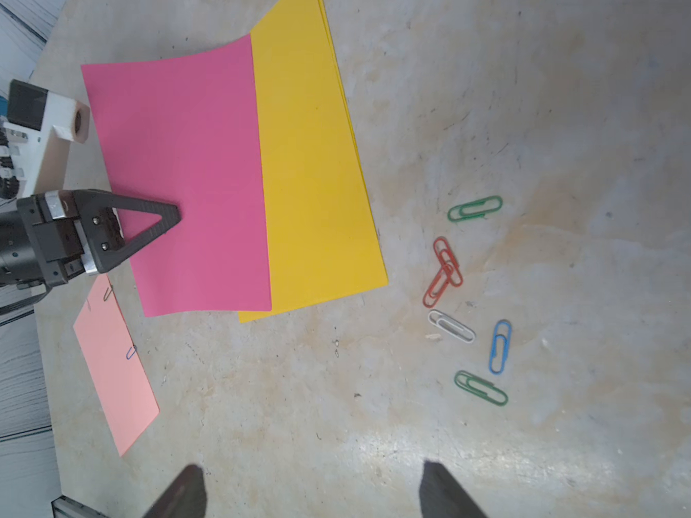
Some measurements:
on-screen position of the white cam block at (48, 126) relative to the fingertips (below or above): above
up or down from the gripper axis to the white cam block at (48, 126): up
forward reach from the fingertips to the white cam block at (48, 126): 215 mm
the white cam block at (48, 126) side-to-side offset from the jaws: left: 204 mm
